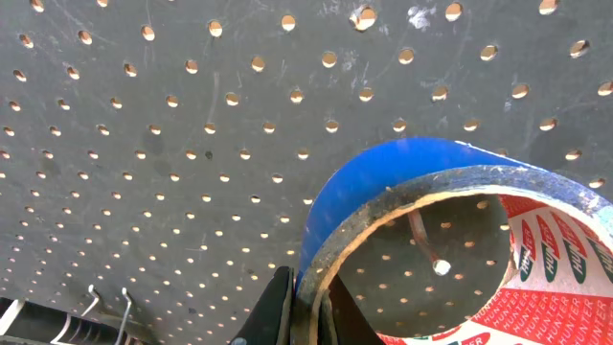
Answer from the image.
For this image, determine the depth of the spot at pixel (607,149).
Options: 3 inches | 7 inches | 10 inches | 4 inches
-> 4 inches
I'm wondering how far the brown cardboard core at (358,229) is from the spot at pixel (227,60).
Options: 3 inches | 5 inches
-> 3 inches
how far away is the brown cardboard core at (358,229) from the camera in this shot
Options: 6 inches | 23 inches | 3 inches | 11 inches
-> 3 inches
What's the range from the camera to the black perforated pegboard at (144,114)?
Options: 5 inches | 8 inches | 20 inches | 13 inches
-> 5 inches
Length of the straight line joining the spot at pixel (478,80) and the black perforated pegboard at (144,114)?
Options: 22 inches | 11 inches | 3 inches | 5 inches
-> 5 inches
Need depth of the spot at pixel (227,60) from the camera.
Options: 6 inches | 9 inches | 5 inches | 3 inches
-> 5 inches
